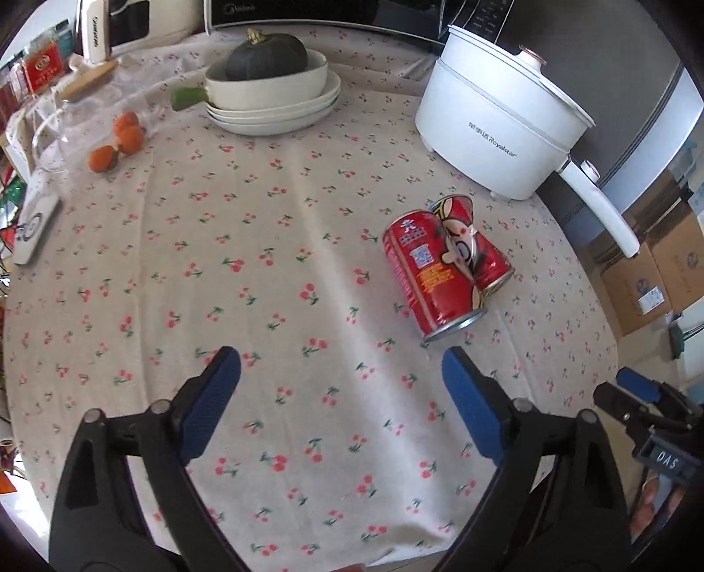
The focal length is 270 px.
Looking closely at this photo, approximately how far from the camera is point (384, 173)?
0.908 feet

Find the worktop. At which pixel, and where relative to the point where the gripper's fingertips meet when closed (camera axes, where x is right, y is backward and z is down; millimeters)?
(273, 308), offset (-49, -64, -12)

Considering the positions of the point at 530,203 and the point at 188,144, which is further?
the point at 530,203

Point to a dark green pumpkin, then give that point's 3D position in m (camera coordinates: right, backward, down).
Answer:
(266, 55), at (-0.080, -0.212, -0.239)

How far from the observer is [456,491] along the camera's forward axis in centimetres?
13.4

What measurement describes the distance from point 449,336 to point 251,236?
182 mm

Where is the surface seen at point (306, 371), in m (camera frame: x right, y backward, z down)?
(-0.023, -0.177, 0.065)

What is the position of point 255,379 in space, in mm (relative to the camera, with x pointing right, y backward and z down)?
(-58, -168, 69)

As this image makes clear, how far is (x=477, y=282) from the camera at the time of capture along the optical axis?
18.2cm

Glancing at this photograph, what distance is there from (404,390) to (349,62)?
45.4 centimetres

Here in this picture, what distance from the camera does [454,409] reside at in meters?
0.167

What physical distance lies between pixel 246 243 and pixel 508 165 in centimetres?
29.7

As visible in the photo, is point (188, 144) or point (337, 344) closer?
point (337, 344)

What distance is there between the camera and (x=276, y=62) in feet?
0.719

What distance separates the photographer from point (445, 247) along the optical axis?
171 mm

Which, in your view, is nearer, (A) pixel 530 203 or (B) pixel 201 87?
(B) pixel 201 87

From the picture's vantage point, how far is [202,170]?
0.792ft

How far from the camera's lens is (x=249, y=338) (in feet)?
0.592

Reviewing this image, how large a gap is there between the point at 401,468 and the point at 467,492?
5.8 centimetres
